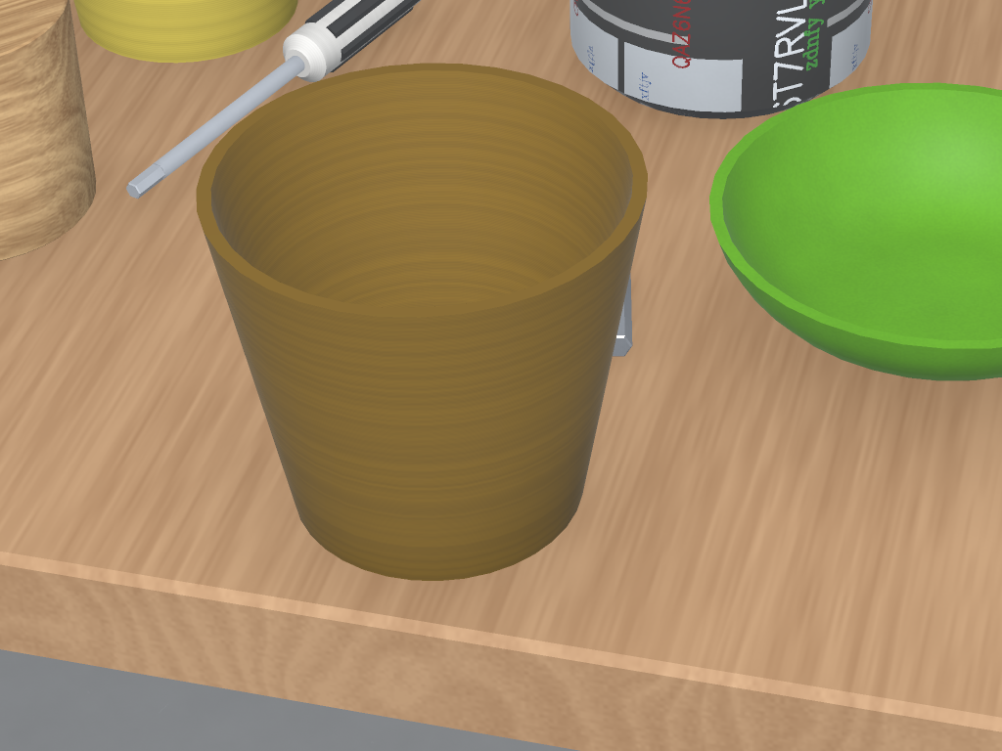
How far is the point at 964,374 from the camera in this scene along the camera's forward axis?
1.917 feet

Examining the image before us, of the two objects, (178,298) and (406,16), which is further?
(406,16)

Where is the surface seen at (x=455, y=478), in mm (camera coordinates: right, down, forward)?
(-9, 21, 538)

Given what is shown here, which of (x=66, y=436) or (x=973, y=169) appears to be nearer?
(x=66, y=436)

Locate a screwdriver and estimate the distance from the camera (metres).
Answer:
[302, 60], 0.710 metres

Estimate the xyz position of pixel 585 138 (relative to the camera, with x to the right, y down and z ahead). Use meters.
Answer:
(0.018, -0.050, 0.560)

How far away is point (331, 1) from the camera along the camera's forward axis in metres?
0.723

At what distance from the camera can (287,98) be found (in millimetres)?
564

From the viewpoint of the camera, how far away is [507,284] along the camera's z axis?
591 millimetres

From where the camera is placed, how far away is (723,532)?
572 mm

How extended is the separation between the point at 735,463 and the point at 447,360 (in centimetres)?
10.2

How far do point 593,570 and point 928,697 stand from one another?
7.6cm

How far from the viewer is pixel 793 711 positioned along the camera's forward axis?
1.764 ft

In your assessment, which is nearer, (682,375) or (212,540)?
(212,540)

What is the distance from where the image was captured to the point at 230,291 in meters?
0.528

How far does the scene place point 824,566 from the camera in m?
0.562

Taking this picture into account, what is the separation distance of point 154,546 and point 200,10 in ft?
0.646

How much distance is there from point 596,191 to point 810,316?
0.059 m
